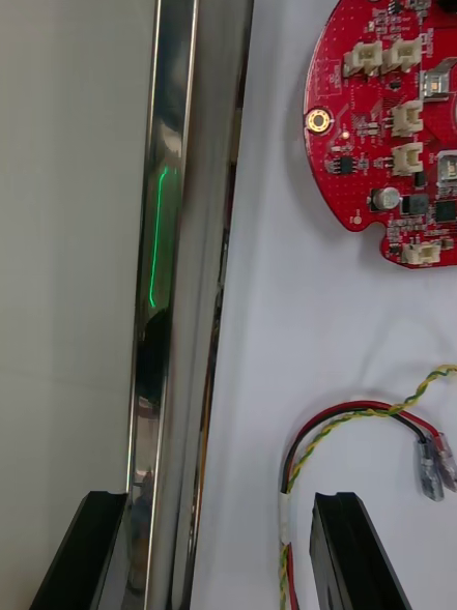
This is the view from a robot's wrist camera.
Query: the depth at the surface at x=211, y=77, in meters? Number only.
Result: 0.11
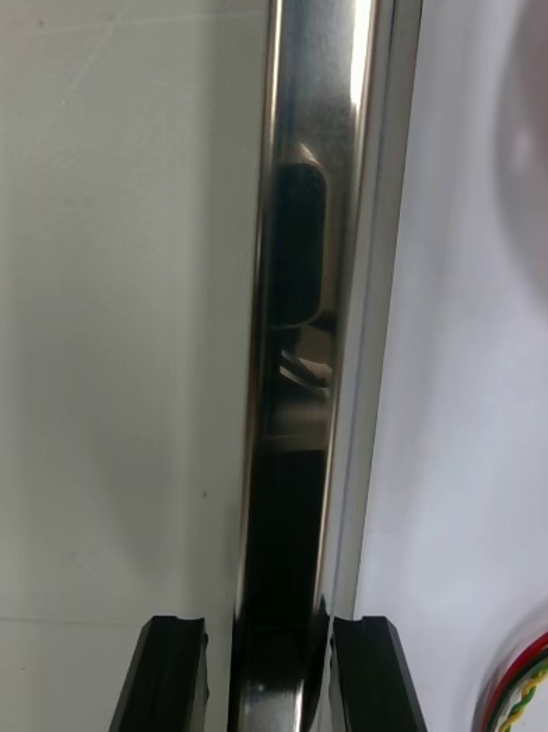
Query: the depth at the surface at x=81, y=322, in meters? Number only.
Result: 0.10
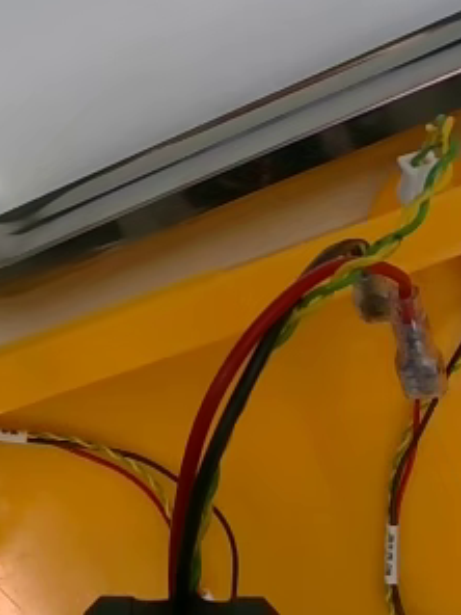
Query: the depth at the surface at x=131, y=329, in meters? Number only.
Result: 0.21
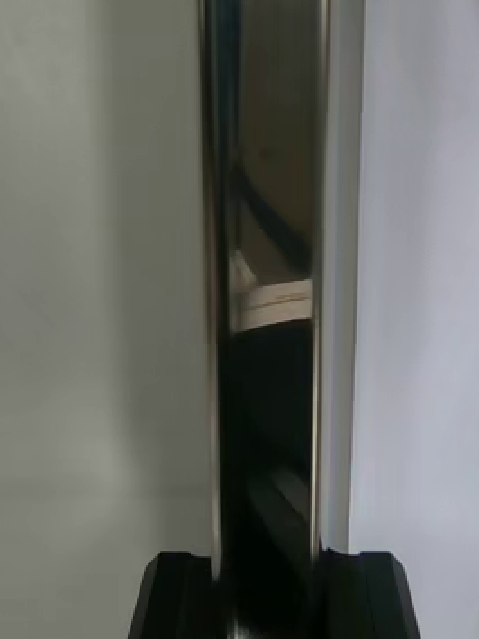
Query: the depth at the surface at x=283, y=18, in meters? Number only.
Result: 0.06
